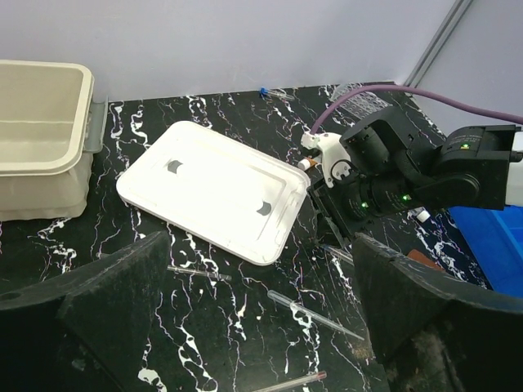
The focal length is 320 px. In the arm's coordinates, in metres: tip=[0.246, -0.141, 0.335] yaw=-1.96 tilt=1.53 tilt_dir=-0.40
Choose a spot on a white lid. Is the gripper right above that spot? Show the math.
White lid: pixel (234, 196)
Going straight down, the gripper lands at: (213, 369)
Gap right in the image ~ 0.011 m
Gap up in the image ~ 0.275 m
Image right, in the arm's axes = (cos(yaw), sin(yaw)) = (cos(-1.96), sin(-1.96)) = (-0.379, -0.925)
Image up, in the arm's axes = (-sin(yaw), cos(yaw)) = (0.925, -0.379)
Move = gap right * image right + gap up * image up = 0.011 * (-0.379, -0.925) + 0.275 * (0.925, -0.379) = (0.250, -0.114) m
Target = tip + move = (0.246, -0.141) + (0.250, -0.114) = (0.496, -0.255) m
Length of the move = sqrt(0.250**2 + (-0.114)**2) = 0.275 m
Lined up (within 0.02 m)? 0.275 >= 0.02, so no
